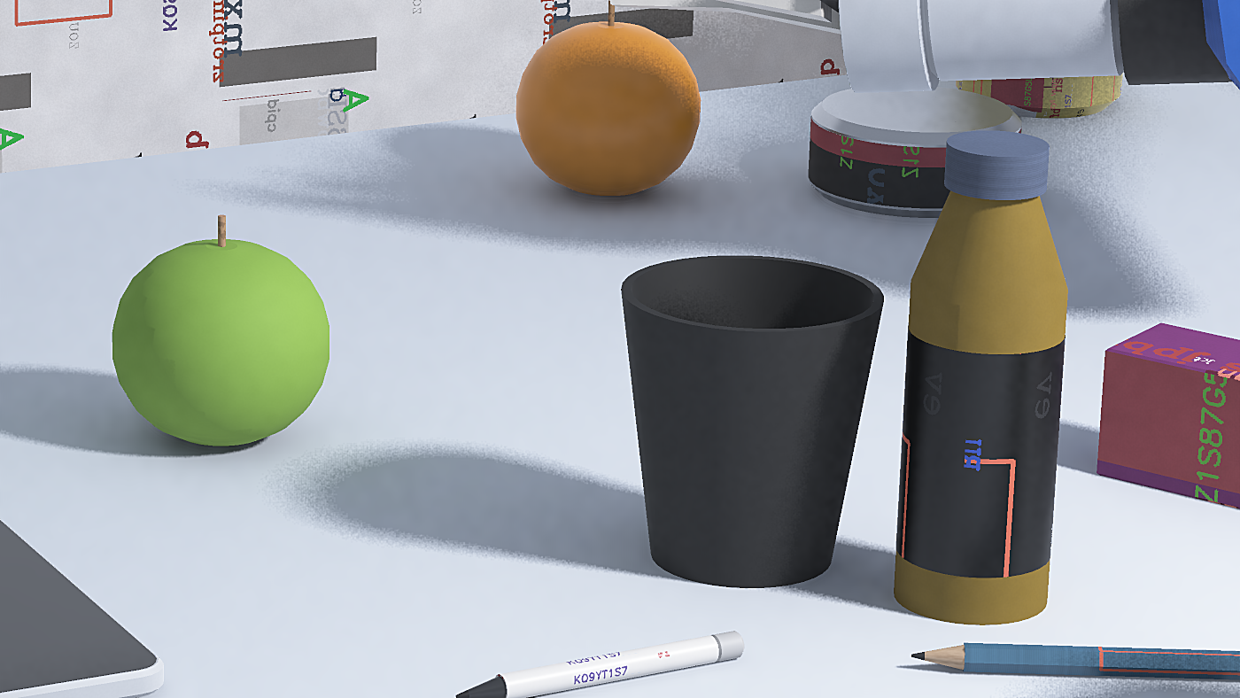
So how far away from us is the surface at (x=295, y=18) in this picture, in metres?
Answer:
2.03
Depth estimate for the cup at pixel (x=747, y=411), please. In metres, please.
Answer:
1.26
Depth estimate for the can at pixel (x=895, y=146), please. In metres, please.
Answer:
1.67
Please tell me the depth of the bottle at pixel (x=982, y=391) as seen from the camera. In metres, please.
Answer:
1.24
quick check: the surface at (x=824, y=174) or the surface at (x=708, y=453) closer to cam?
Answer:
surface at (x=708, y=453)
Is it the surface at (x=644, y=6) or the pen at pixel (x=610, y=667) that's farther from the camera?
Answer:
surface at (x=644, y=6)
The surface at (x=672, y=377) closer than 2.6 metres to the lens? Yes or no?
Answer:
yes
